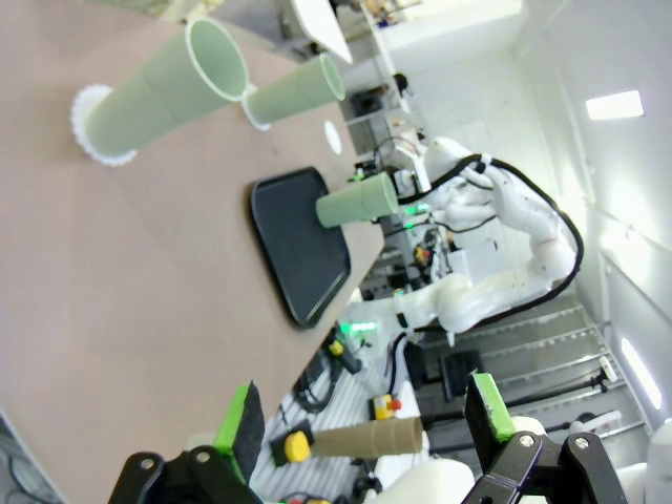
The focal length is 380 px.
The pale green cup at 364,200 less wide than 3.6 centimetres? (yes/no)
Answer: No.
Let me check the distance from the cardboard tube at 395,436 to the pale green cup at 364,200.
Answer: 50.5 centimetres.
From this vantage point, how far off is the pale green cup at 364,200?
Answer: 76.5 centimetres.
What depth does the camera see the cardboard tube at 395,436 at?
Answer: 76.1 centimetres.
